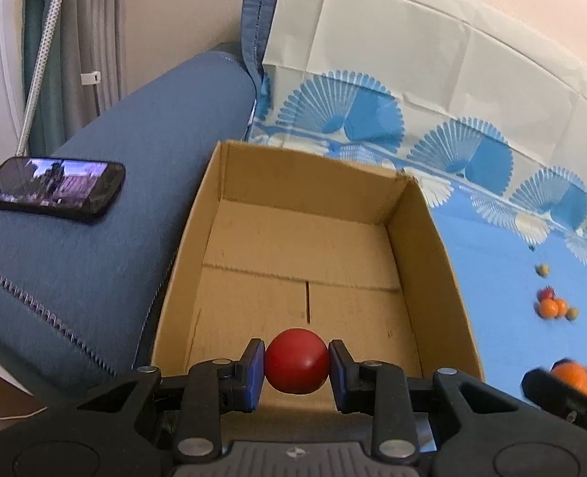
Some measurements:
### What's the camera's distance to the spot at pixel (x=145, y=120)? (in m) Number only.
0.402

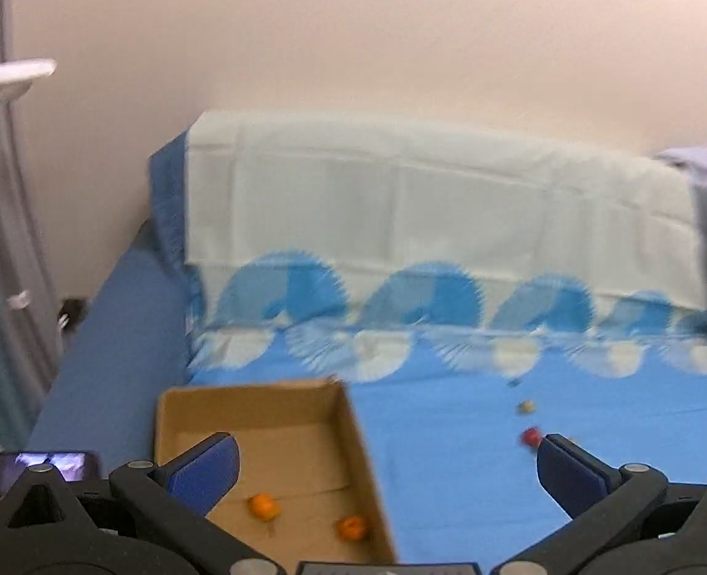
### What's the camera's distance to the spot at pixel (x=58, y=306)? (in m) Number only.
1.093

